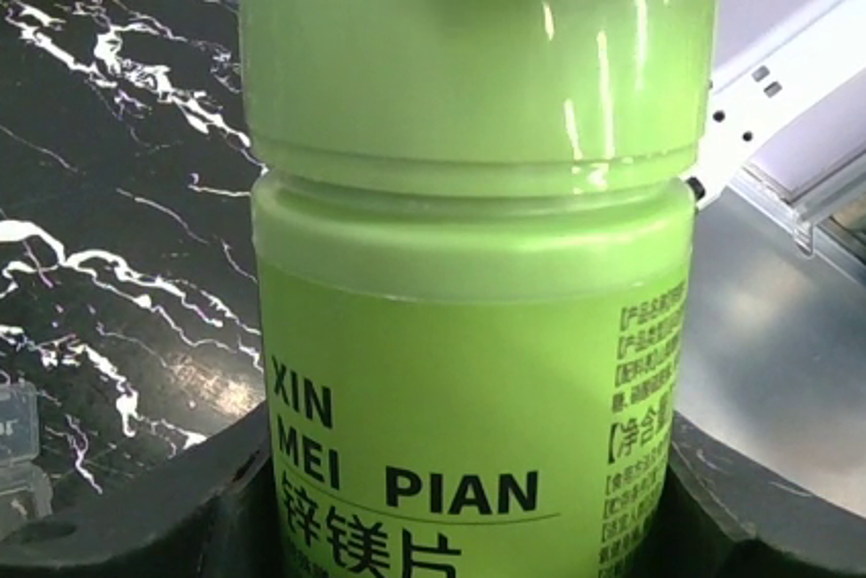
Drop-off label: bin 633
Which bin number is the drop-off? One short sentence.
The drop-off is bin 633.
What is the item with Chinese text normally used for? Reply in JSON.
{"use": "holding supplement tablets"}
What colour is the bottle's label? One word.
Green
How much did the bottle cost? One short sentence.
The photo doesn't show what the bottle cost.
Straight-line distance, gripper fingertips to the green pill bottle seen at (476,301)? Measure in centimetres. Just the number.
8.1
